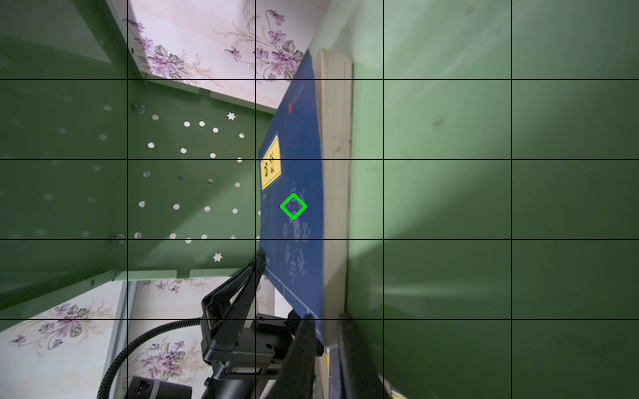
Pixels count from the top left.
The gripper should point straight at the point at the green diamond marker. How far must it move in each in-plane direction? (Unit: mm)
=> Slide 17 mm left and 18 mm up.
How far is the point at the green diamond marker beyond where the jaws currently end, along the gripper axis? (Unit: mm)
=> That'd be 65 mm.
